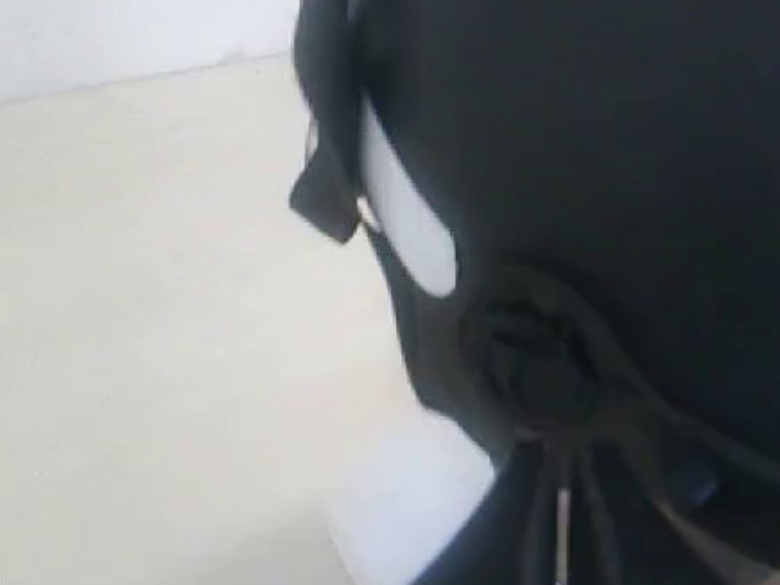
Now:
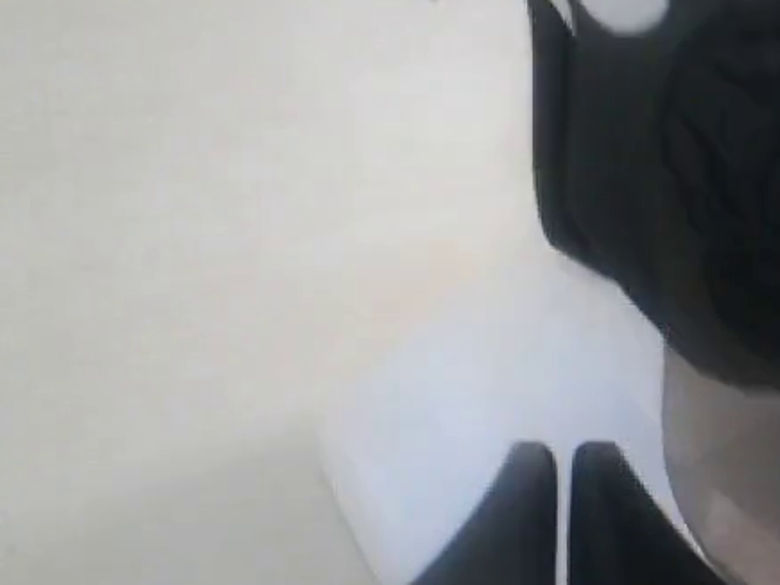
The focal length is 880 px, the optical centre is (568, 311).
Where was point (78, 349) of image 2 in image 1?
[125, 463]
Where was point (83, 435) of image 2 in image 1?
[134, 534]
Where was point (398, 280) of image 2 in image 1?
[387, 372]
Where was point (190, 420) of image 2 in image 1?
[219, 513]
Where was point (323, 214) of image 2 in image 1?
[320, 321]
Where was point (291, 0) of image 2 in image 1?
[282, 134]
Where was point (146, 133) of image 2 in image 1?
[167, 271]
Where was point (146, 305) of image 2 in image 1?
[177, 420]
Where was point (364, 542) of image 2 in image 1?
out of view
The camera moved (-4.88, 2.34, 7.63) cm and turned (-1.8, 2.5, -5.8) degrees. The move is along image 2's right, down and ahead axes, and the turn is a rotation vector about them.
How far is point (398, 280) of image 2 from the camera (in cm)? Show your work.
Match in image 1: (387, 372)
Lens distortion: small
With the camera's turn undone = (387, 372) rotated by (1.8, -2.5, 5.8) degrees = (343, 324)
Parallax in x = 343 - 398 = -55 px
Pixels from centre = 343 - 568 = -225 px
Depth = (focal length * move right - pixels from centre * move ahead) / parallax = (880 * (-4.88) - (-225) * 7.63) / (-55) = (-4294.4 - (-1716.75)) / (-55) = -2577.65 / (-55) = 46.9 cm
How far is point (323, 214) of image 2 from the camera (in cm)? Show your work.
Match in image 1: (320, 321)
Lens distortion: small
With the camera's turn undone = (320, 321) rotated by (1.8, -2.5, 5.8) degrees = (280, 266)
Parallax in y = 266 - 214 = 52 px
Pixels from centre = 266 - 311 = -45 px
Depth = (focal length * move down - pixels from centre * move ahead) / parallax = (880 * 2.34 - (-45) * 7.63) / 52 = (2059.2 - (-343.35)) / 52 = 2402.55 / 52 = 46.2 cm
